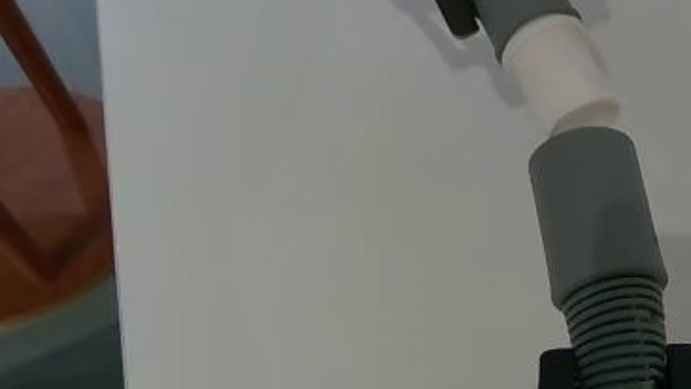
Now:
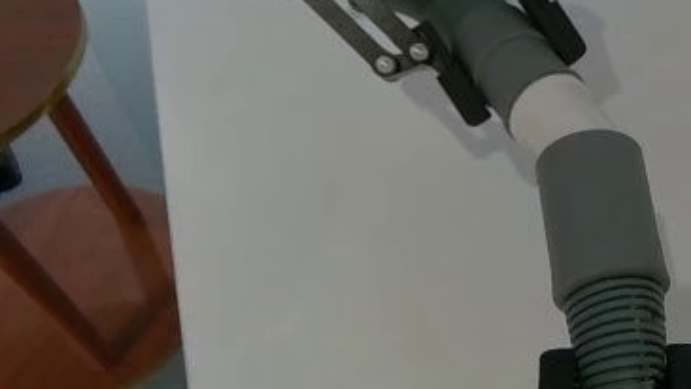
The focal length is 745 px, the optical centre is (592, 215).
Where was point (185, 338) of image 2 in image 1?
[119, 258]
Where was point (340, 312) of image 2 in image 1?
[291, 240]
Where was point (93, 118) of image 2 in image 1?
[34, 15]
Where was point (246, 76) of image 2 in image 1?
out of view
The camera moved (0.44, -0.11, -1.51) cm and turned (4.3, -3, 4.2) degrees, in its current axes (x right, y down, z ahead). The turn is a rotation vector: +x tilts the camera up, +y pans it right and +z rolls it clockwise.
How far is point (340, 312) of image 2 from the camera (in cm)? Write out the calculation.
Match in image 1: (291, 240)
Lens distortion: small
With the camera's turn undone = (291, 240) rotated by (-4.3, 3, -4.2) degrees = (338, 315)
Parallax in y = 315 − 312 = 3 px, too small to triangulate
Depth by eye ≈ 25.2 cm
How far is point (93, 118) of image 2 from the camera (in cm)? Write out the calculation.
Match in image 1: (34, 15)
Lens distortion: too large to triangulate
Depth by eye ≈ 112.6 cm
